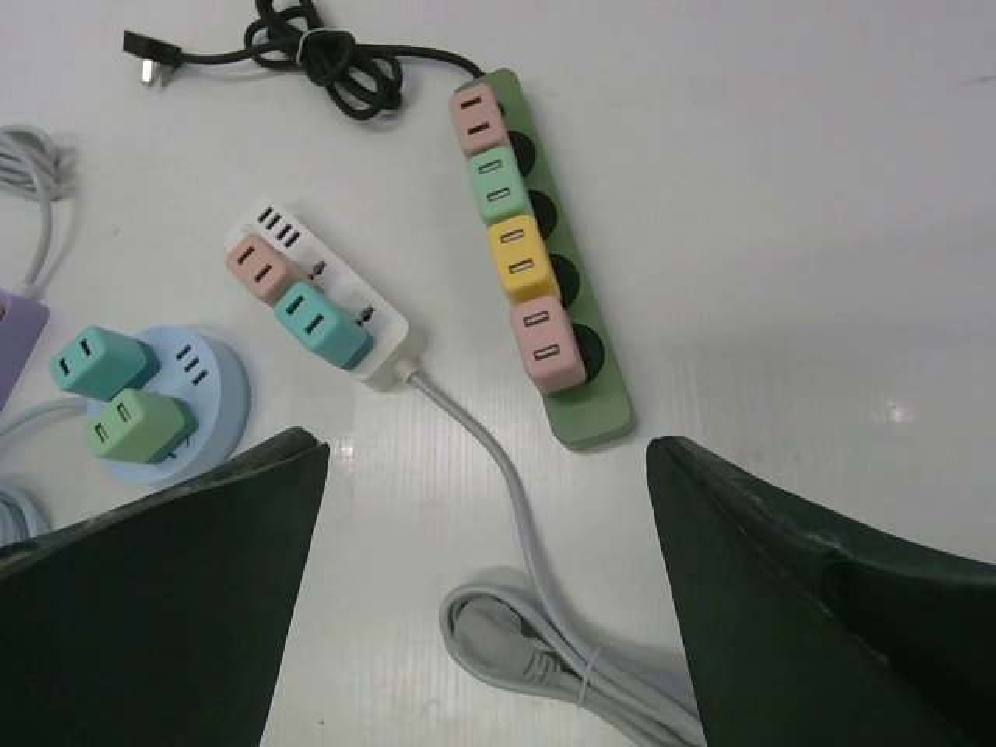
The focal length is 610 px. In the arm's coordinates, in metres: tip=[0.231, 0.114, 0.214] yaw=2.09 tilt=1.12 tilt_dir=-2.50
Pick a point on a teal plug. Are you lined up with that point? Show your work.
Teal plug: at (322, 327)
Going straight down, the gripper lands at: (583, 486)
Offset right in the image ≈ -0.128 m
Offset up in the image ≈ 0.081 m
Image right, in the arm's axes = (cos(yaw), sin(yaw)) = (cos(2.09), sin(2.09)) = (-0.496, 0.868)
Image up, in the arm's axes = (-sin(yaw), cos(yaw)) = (-0.868, -0.496)
Move = offset right × image right + offset up × image up = -0.128 × (-0.496, 0.868) + 0.081 × (-0.868, -0.496) = (-0.007, -0.151) m
Goal = tip + move = (0.231, 0.114) + (-0.007, -0.151) = (0.224, -0.037) m
Distance to move = √((-0.007)² + (-0.151)²) = 0.151 m
Lined up (within 0.02 m)? 0.151 ≥ 0.02, so no
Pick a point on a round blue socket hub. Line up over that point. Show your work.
Round blue socket hub: at (203, 372)
Going straight down, the gripper lands at: (583, 486)
Offset right in the image ≈ -0.243 m
Offset up in the image ≈ 0.073 m
Image right, in the arm's axes = (cos(yaw), sin(yaw)) = (cos(2.09), sin(2.09)) = (-0.496, 0.868)
Image up, in the arm's axes = (-sin(yaw), cos(yaw)) = (-0.868, -0.496)
Move = offset right × image right + offset up × image up = -0.243 × (-0.496, 0.868) + 0.073 × (-0.868, -0.496) = (0.057, -0.247) m
Goal = tip + move = (0.231, 0.114) + (0.057, -0.247) = (0.288, -0.133) m
Distance to move = √(0.057² + (-0.247)²) = 0.253 m
Lined up before moving (within 0.02 m)? 0.253 ≥ 0.02, so no
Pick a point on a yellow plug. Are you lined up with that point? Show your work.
Yellow plug: at (523, 265)
Going straight down, the gripper lands at: (583, 486)
Offset right in the image ≈ -0.018 m
Offset up in the image ≈ 0.106 m
Image right, in the arm's axes = (cos(yaw), sin(yaw)) = (cos(2.09), sin(2.09)) = (-0.496, 0.868)
Image up, in the arm's axes = (-sin(yaw), cos(yaw)) = (-0.868, -0.496)
Move = offset right × image right + offset up × image up = -0.018 × (-0.496, 0.868) + 0.106 × (-0.868, -0.496) = (-0.083, -0.068) m
Goal = tip + move = (0.231, 0.114) + (-0.083, -0.068) = (0.148, 0.046) m
Distance to move = √((-0.083)² + (-0.068)²) = 0.107 m
Lined up (within 0.02 m)? 0.107 ≥ 0.02, so no
